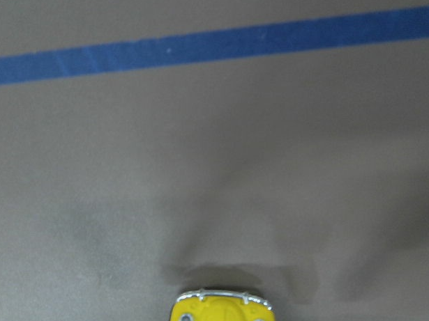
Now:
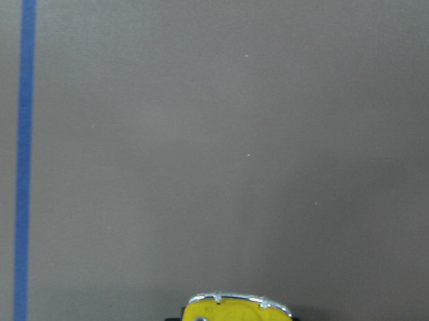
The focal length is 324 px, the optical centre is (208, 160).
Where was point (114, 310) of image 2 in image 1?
out of view
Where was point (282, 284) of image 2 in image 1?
out of view
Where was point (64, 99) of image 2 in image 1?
out of view
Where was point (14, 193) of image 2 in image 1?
out of view
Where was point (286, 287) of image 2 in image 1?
out of view
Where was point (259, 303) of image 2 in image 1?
moved
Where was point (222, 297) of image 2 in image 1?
moved
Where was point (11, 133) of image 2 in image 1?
out of view
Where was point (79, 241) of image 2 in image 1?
out of view
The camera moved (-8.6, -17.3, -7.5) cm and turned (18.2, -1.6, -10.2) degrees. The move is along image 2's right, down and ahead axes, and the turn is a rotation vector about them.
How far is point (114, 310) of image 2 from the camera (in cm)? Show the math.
Same point in image 1: out of view, so can't triangulate
Depth ≈ 21.3 cm
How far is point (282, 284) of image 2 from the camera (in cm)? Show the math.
Same point in image 1: out of view, so can't triangulate
Depth ≈ 19.8 cm
